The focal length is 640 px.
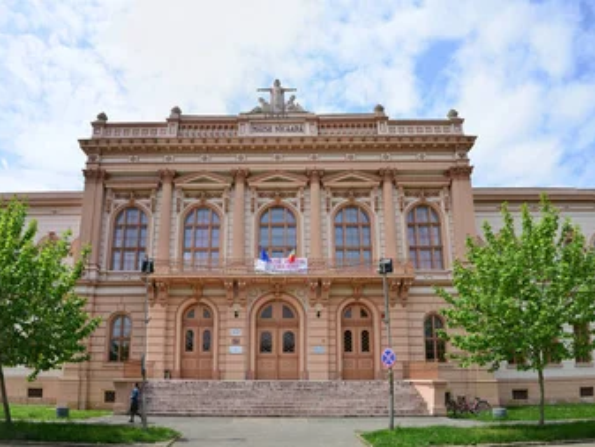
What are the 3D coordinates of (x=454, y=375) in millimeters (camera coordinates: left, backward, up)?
(-8137, -33709, -7877)

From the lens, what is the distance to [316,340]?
1330 inches

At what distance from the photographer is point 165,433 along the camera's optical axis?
20987mm

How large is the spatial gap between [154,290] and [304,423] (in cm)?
1220

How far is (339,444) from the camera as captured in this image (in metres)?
19.9

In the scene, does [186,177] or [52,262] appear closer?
[52,262]

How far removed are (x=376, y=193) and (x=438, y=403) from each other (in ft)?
40.1

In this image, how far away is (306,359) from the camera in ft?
111

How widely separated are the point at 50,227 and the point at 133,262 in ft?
21.4

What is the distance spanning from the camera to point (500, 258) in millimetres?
23486

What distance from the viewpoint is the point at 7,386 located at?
34.9 metres

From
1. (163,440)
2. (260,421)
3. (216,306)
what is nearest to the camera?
(163,440)

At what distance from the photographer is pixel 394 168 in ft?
119

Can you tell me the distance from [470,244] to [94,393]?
20.6 m

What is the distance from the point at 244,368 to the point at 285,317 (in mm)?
3466

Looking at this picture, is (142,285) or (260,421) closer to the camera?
(260,421)

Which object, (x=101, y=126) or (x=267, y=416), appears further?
(x=101, y=126)

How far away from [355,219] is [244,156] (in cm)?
728

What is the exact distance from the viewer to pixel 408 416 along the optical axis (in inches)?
1159

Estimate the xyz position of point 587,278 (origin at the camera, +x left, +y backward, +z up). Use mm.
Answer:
(-10274, -23245, -1943)

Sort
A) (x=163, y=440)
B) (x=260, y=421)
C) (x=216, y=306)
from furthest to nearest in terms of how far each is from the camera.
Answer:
(x=216, y=306)
(x=260, y=421)
(x=163, y=440)

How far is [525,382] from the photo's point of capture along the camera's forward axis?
35.7m

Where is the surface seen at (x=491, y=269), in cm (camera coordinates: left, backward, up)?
(-697, -2341, -165)
